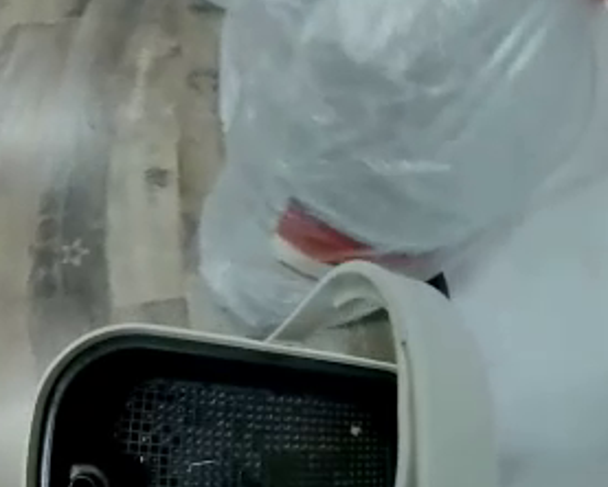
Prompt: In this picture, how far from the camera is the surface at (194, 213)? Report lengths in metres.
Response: Roughly 0.523 m.

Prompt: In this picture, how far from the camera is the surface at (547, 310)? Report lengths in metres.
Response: Roughly 0.314 m.

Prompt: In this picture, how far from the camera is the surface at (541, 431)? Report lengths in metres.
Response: Roughly 0.296 m.

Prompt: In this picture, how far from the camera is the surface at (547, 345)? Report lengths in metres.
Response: Roughly 0.307 m.

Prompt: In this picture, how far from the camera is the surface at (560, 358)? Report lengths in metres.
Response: Roughly 0.288 m.

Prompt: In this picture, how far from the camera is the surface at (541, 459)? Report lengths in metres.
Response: Roughly 0.287 m.

